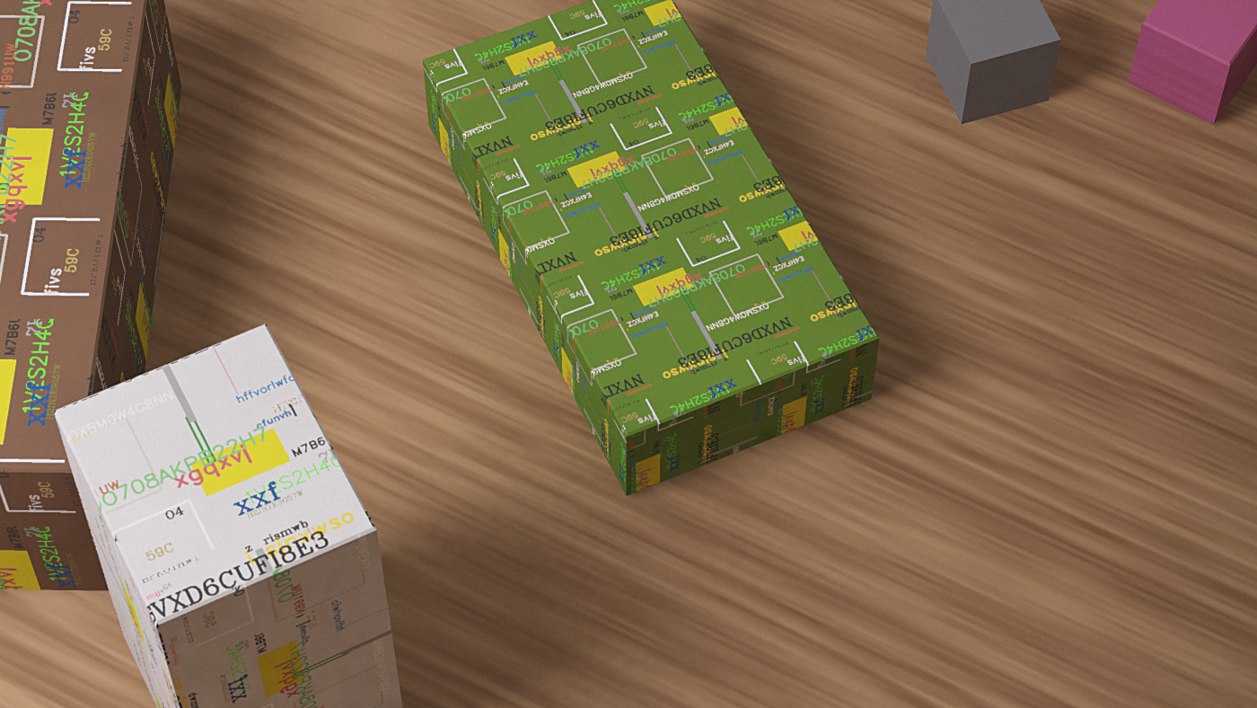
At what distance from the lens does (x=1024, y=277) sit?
98.0cm

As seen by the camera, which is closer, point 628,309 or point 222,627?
point 222,627

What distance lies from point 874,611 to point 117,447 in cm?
25.7

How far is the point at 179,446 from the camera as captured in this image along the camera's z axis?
786 millimetres

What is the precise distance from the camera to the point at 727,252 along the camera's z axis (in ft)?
3.081

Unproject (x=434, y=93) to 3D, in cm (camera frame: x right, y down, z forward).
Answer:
(-6.7, -9.0, 98.7)

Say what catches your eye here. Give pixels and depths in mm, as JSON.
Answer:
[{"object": "block", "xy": [992, 55], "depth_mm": 991}]

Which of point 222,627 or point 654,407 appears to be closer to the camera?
point 222,627

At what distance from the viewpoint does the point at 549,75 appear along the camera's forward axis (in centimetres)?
98.0

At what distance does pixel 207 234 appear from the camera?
0.990 m

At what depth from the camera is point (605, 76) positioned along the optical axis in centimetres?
98.0

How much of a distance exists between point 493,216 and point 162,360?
121 mm

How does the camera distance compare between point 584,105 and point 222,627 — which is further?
point 584,105

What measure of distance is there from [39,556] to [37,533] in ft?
0.048

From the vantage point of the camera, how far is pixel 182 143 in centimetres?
101.2

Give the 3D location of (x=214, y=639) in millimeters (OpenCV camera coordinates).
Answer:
(-112, 77, 776)

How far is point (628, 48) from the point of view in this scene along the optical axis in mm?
987

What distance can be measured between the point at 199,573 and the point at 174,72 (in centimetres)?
29.5
